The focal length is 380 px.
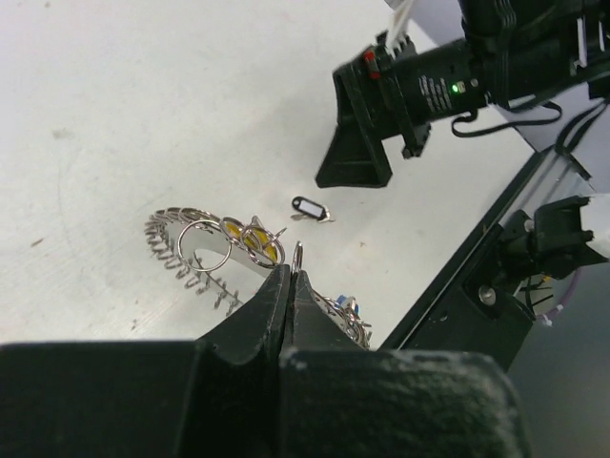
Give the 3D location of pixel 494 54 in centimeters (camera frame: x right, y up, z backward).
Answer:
(12.9, 12.0, -24.9)

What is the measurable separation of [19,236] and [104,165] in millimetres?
114

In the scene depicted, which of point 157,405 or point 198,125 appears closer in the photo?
point 157,405

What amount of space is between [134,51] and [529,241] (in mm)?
591

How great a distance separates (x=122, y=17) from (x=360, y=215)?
1.391 ft

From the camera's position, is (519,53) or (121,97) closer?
(519,53)

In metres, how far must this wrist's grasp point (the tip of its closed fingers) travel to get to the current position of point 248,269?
0.307

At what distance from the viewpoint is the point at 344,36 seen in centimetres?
63.1

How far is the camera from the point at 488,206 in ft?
2.018

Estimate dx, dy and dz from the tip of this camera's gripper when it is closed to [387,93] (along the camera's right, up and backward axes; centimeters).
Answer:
(7.0, 12.5, -13.9)

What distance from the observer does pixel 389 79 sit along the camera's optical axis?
0.283 metres

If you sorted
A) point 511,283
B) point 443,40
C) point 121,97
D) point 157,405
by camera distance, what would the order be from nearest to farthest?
1. point 157,405
2. point 121,97
3. point 511,283
4. point 443,40

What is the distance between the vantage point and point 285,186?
0.502 meters

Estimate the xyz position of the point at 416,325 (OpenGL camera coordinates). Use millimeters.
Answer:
(153, -124, -502)

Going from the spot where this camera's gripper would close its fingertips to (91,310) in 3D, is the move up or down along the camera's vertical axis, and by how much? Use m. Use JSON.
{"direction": "down", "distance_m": 0.062}

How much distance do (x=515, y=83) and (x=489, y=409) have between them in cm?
29.1

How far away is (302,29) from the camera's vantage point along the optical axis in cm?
60.5

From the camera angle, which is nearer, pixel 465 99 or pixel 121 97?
pixel 465 99

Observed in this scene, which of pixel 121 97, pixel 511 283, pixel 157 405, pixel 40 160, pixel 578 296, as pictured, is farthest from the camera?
pixel 578 296

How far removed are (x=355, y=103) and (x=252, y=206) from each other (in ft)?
0.756

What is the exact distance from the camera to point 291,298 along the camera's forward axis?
0.109 meters

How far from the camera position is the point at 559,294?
60.2 cm

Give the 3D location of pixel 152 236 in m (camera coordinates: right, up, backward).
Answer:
(-0.171, -0.003, -0.423)

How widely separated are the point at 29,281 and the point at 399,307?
42.8 cm

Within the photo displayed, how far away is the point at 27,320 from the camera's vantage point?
362mm

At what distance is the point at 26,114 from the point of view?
42.5 cm

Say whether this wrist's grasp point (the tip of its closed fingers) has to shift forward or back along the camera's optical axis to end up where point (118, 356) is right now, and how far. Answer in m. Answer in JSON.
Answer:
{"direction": "back", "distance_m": 0.116}
